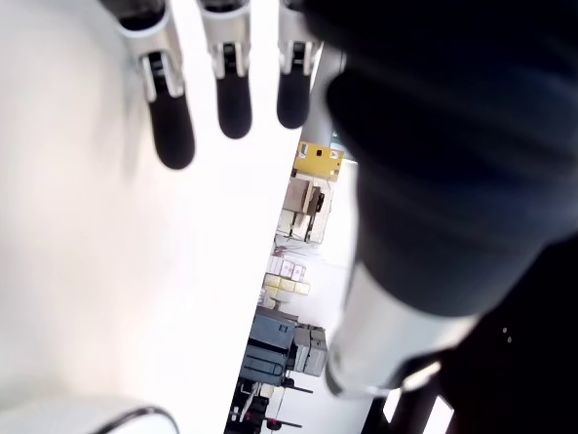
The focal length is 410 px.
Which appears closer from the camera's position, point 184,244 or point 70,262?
point 70,262

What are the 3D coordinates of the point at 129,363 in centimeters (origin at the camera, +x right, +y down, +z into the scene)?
(-6.7, 6.2, 15.3)

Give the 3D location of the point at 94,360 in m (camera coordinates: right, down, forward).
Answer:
(-0.068, 0.050, 0.122)

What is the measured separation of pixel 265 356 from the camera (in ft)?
7.748

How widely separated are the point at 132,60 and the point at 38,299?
73 mm

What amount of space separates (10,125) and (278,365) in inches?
97.24

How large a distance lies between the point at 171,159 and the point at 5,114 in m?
0.066

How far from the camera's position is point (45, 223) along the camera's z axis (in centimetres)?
8.6

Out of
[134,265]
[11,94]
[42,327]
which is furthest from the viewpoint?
[134,265]

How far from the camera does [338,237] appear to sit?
295.2 centimetres

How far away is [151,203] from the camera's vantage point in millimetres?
145

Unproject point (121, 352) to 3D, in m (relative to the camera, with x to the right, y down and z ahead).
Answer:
(-0.066, 0.053, 0.143)

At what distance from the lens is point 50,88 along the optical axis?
77mm

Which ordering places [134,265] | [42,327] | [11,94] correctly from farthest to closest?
[134,265] → [42,327] → [11,94]

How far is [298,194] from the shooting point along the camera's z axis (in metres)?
2.536

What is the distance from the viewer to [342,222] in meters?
2.960

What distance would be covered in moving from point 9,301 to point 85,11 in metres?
0.073

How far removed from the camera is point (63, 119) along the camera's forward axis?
0.084 metres

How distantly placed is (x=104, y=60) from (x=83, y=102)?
0.013 meters

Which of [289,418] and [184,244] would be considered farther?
[289,418]

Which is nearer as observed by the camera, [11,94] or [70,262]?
[11,94]

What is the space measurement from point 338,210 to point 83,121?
2902mm

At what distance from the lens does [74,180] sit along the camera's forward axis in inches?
3.74
